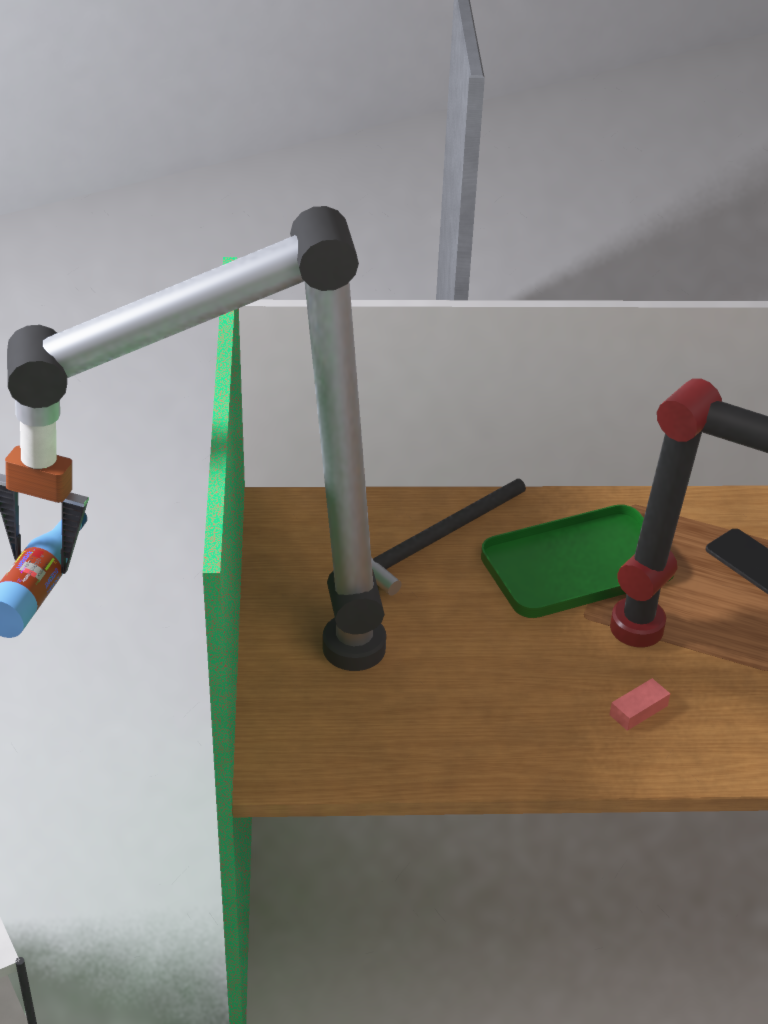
Range to the bottle at (30, 581) in m?
=> 2.08m.
Determine whether the tray at (563, 560) or the spot at (593, 453) is closer to the camera.
=> The tray at (563, 560).
What's the as-the-crow-flies distance from the bottle at (30, 581) to the tray at (563, 560) in m?
=> 0.85m.
the depth at the block at (639, 704) in m?
=> 2.26m.
Looking at this photo, what's the depth of the hammer at (438, 533) in m?
=> 2.52m.
which of the spot at (217, 164) and the spot at (473, 1006) does the camera see from farther away
=> The spot at (217, 164).
which one is more distant the spot at (14, 322) or the spot at (630, 721)
=> The spot at (14, 322).
